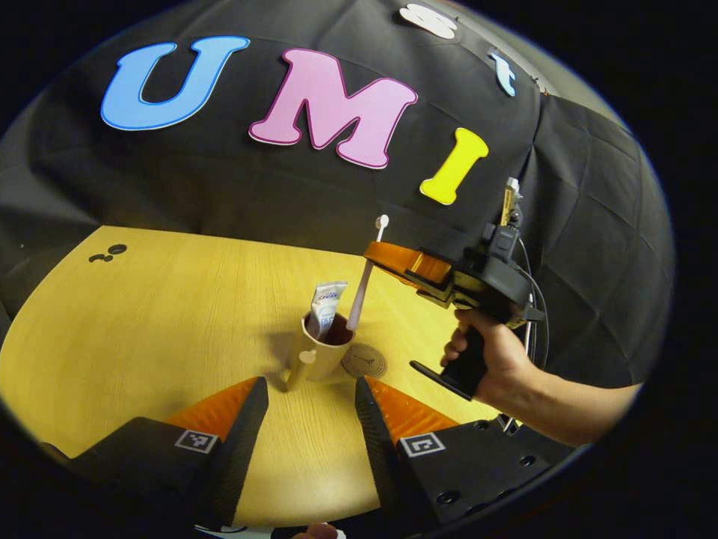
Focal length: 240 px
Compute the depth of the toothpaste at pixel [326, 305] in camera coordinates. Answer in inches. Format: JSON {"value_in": 12.5}
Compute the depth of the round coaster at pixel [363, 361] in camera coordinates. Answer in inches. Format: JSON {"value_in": 16.0}
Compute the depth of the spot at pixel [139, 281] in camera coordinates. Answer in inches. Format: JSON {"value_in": 13.0}
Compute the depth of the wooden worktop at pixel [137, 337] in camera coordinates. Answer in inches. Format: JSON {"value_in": 9.3}
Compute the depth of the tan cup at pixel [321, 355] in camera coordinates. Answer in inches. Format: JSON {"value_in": 11.5}
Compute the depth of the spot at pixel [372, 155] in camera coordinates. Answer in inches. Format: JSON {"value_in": 22.1}
